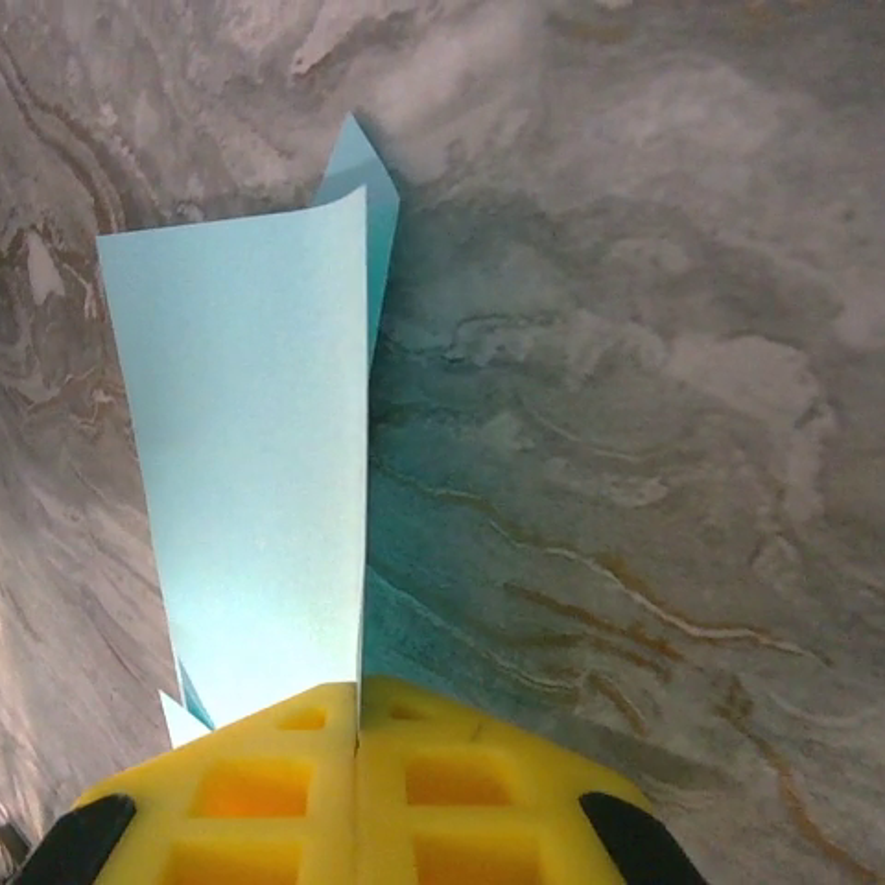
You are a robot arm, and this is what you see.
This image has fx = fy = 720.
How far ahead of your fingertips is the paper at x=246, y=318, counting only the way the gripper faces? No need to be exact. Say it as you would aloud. Two inches
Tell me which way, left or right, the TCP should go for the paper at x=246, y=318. Left
